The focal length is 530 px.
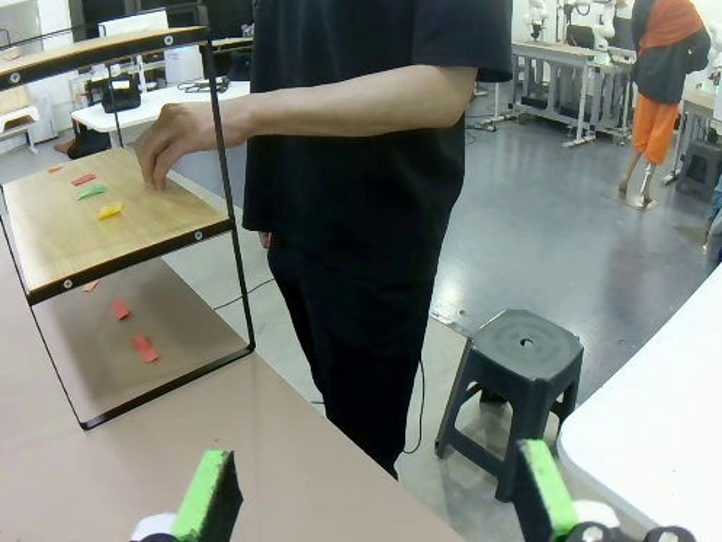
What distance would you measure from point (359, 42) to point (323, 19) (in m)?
0.07

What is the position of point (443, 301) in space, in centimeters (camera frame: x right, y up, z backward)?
(35.7, -13.0, -223.3)

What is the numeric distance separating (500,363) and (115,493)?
98.7cm

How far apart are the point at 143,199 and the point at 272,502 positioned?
1.173ft

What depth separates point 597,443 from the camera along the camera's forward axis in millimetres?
438

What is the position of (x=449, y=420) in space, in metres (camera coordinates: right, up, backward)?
(0.247, -0.412, -1.393)

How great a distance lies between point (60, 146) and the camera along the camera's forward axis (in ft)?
14.25

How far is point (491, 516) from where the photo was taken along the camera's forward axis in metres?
1.26

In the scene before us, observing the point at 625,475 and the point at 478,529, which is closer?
the point at 625,475

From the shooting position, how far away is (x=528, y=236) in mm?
2755

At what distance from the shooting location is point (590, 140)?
446.7 cm

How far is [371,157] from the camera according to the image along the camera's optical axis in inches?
24.69

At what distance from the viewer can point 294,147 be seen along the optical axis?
688mm

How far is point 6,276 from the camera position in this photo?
0.75 m

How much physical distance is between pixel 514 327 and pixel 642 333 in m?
1.02

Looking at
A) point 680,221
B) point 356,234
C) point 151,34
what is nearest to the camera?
point 151,34

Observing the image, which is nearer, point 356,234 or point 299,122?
point 299,122

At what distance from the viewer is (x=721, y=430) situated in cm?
43.6

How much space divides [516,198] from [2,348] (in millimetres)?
3067

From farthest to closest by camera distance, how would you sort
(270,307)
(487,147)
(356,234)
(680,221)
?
(487,147) > (680,221) > (270,307) > (356,234)

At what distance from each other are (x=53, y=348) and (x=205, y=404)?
0.817ft

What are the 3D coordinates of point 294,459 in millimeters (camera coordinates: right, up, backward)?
(-59, -167, -441)

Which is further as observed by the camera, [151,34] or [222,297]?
[222,297]
